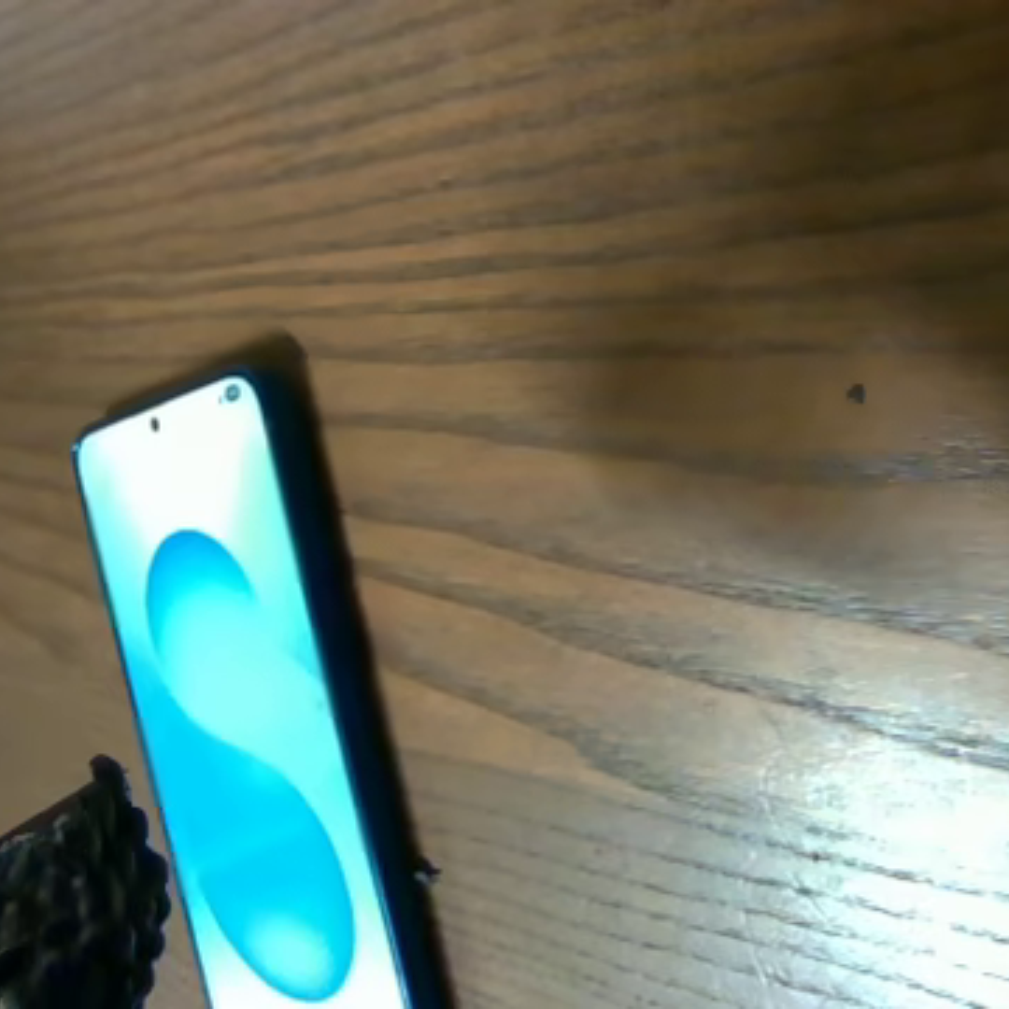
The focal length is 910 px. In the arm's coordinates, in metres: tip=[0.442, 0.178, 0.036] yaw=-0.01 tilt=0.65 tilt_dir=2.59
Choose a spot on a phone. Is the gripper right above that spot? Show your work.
Phone: pixel (231, 758)
Where the gripper would land: (739, 714)
Error right in the image ≈ -0.108 m
Error up in the image ≈ -0.029 m
Image right, in the arm's axes = (cos(yaw), sin(yaw)) = (cos(-0.01), sin(-0.01)) = (1.000, -0.010)
Image up, in the arm's axes = (-sin(yaw), cos(yaw)) = (0.010, 1.000)
Move = error right × image right + error up × image up = -0.108 × (1.000, -0.010) + (-0.029) × (0.010, 1.000) = (-0.108, -0.028) m
Target = tip + move = (0.442, 0.178) + (-0.108, -0.028) = (0.334, 0.150) m
Distance to move = √((-0.108)² + (-0.028)²) = 0.112 m
Lined up (within 0.02 m)? 0.112 ≥ 0.02, so no
